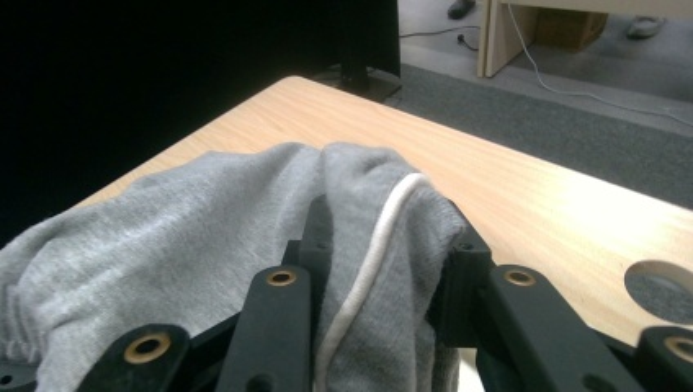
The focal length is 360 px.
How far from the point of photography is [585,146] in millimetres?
1264

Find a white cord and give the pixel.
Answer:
[368, 262]

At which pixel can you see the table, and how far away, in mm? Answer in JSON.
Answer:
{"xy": [523, 188], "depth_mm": 333}

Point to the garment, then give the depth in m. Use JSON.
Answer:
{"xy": [164, 229], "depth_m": 0.111}

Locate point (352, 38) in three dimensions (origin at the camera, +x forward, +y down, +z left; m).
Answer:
(1.463, -0.650, -0.026)

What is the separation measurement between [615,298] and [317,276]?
0.876ft

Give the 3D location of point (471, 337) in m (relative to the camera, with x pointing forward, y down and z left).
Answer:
(0.084, 0.034, -0.030)

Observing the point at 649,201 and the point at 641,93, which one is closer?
the point at 649,201

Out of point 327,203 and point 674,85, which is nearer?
point 327,203

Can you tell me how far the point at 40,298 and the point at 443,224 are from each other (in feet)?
0.367

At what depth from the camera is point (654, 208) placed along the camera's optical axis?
29.5cm

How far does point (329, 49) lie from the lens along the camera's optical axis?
4.904ft

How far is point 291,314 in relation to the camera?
6.3 cm

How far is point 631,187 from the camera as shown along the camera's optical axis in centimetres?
111.6

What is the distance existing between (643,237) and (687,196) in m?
1.104

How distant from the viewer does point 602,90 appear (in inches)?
56.76

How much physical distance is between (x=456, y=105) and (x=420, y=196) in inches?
62.72

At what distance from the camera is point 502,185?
0.341 m

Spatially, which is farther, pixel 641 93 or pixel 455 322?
pixel 641 93

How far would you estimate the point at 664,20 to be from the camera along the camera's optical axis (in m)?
1.691
